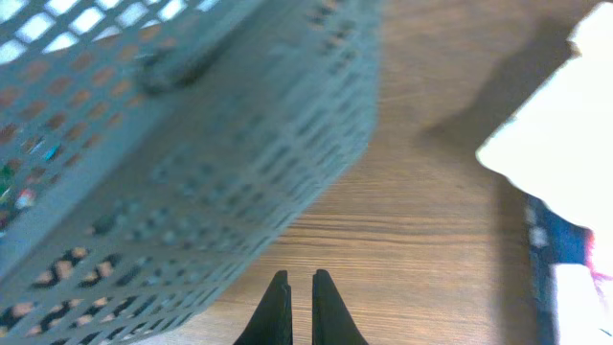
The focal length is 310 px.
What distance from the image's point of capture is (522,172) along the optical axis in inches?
9.48

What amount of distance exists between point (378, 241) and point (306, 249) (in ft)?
0.264

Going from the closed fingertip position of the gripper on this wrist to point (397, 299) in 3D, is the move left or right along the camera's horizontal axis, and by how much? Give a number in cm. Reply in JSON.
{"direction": "right", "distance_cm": 9.3}

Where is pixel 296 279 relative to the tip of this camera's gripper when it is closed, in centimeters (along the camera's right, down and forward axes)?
(-0.8, 8.5, 25.1)

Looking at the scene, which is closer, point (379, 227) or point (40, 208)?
point (40, 208)

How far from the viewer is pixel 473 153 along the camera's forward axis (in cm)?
33.6

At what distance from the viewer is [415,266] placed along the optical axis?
0.314 m

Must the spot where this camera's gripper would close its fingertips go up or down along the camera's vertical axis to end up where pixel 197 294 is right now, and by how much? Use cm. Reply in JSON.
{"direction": "down", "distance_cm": 8.2}

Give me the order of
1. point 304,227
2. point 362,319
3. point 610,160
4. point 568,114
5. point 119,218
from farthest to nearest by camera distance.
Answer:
1. point 304,227
2. point 362,319
3. point 568,114
4. point 610,160
5. point 119,218

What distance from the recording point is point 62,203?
113 millimetres

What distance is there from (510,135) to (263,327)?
27.7cm

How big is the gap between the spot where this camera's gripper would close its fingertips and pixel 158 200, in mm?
99

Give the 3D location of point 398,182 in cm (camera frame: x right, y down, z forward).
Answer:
(10.7, 1.2, 34.9)

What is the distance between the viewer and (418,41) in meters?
0.406

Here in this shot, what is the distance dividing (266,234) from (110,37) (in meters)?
0.269

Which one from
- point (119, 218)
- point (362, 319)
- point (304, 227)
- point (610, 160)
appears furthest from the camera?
point (304, 227)

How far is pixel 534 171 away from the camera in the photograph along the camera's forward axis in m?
0.242

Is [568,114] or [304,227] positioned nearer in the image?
[568,114]

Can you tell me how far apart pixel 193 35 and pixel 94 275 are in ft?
0.439

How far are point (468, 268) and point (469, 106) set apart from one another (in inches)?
7.09

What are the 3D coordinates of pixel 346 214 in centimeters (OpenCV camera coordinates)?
(4.8, 4.8, 35.4)

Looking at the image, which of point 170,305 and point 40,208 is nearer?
point 40,208

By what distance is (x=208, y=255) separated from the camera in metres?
0.246

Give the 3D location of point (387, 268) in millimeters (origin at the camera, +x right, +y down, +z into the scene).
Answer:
(87, 101, 321)

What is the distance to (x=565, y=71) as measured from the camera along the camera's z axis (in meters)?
0.269

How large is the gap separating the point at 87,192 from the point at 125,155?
0.063ft

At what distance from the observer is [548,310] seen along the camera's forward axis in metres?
0.240
